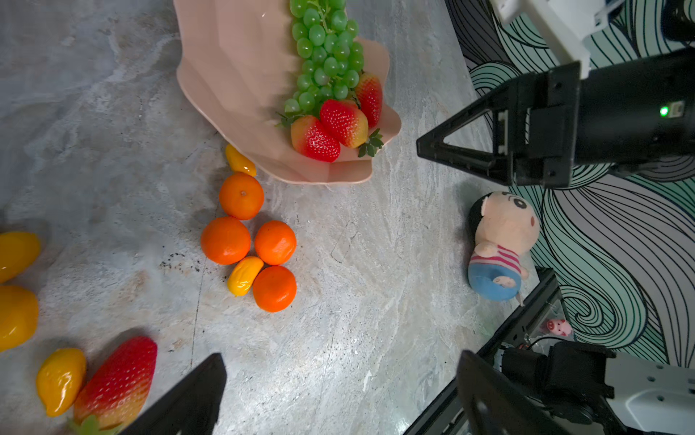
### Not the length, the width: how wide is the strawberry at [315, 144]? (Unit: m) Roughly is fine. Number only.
0.04

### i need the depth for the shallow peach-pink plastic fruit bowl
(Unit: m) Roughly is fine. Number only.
0.27

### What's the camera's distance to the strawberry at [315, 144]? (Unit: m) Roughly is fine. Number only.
0.27

